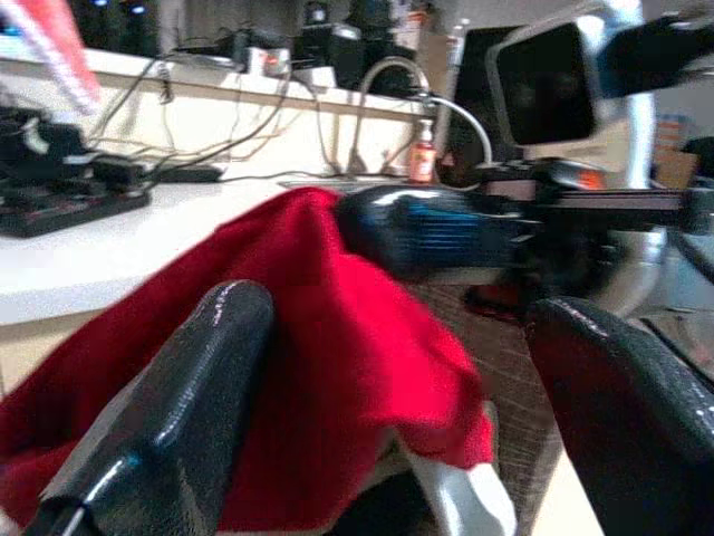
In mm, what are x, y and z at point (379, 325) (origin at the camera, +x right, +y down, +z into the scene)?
(4, 12, 93)

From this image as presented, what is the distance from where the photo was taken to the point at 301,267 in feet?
0.34

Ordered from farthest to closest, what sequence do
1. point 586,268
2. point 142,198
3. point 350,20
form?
point 350,20 → point 142,198 → point 586,268

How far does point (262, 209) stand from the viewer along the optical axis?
0.390 ft

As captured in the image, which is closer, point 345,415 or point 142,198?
point 345,415

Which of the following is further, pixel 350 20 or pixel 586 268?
pixel 350 20

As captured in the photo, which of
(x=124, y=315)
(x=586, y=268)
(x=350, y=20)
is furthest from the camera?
(x=350, y=20)

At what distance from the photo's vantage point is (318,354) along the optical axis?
0.293ft

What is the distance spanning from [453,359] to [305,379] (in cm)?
3.8

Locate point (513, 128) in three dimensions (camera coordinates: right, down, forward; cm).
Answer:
(6.1, -5.5, 18.1)

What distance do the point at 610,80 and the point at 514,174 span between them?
0.152 ft

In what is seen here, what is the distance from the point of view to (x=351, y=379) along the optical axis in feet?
0.28

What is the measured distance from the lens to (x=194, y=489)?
0.06 m

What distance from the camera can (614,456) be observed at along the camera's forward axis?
7.4 centimetres

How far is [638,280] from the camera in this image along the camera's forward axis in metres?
0.16

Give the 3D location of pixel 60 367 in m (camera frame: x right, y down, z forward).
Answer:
(-0.076, 0.025, 0.114)

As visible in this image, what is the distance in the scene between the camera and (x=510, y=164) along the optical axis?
164 millimetres

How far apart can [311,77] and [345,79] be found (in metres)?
0.10

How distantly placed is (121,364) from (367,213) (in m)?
0.07

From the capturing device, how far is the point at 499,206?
0.14 m

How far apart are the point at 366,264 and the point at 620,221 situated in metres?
0.08

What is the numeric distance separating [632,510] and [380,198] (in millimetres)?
82

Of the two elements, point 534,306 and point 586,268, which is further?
point 586,268
